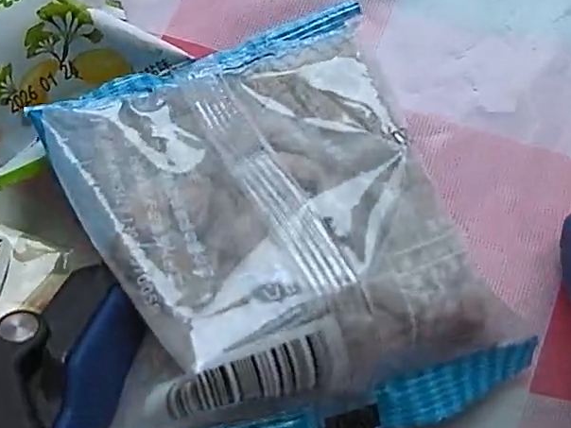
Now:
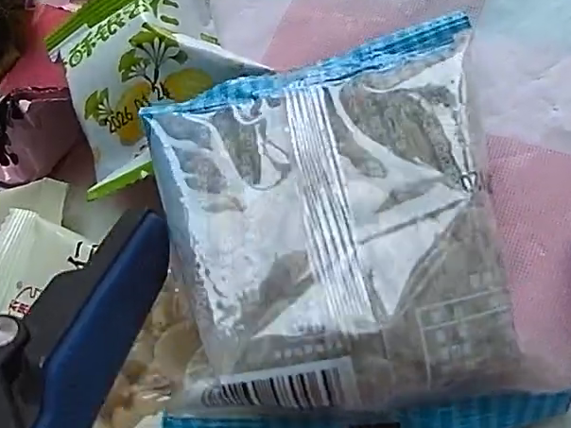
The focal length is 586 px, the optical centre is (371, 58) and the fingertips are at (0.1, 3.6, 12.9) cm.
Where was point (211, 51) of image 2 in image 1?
[124, 28]
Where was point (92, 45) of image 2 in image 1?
out of view
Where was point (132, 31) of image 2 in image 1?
[41, 1]
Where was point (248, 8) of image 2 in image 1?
out of view
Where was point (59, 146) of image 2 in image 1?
out of view
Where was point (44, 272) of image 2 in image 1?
out of view
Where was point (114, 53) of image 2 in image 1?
[20, 25]
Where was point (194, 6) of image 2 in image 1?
out of view
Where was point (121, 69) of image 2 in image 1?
[27, 44]
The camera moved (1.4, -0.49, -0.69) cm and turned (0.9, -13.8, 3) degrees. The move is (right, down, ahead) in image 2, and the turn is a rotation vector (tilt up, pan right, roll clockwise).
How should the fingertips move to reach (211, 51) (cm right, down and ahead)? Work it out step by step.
Match in image 1: (124, 28)
Lens distortion: too large to triangulate
Estimated depth ≈ 14.7 cm
Right of the camera = (x − centre x) × depth ÷ focal length = (211 − 371) × 14.7 ÷ 586 = -4.0 cm
Down from the camera = (y − centre y) × depth ÷ focal length = (51 − 58) × 14.7 ÷ 586 = -0.2 cm
Offset = (right, down, depth) − fingertips = (-4.0, -0.2, 14.7) − (0.1, 3.6, 12.9) = (-4.1, -3.8, 1.8) cm
Between the fingers? no
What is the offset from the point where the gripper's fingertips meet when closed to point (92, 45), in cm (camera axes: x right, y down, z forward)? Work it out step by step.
Match in image 1: out of view, so can't triangulate
Estimated depth ≈ 14.8 cm
Right of the camera ≈ -7.7 cm
Down from the camera ≈ -0.4 cm
Offset = (right, down, depth) − fingertips = (-7.7, -0.4, 14.8) − (0.1, 3.6, 12.9) = (-7.8, -4.0, 1.9) cm
Between the fingers? no
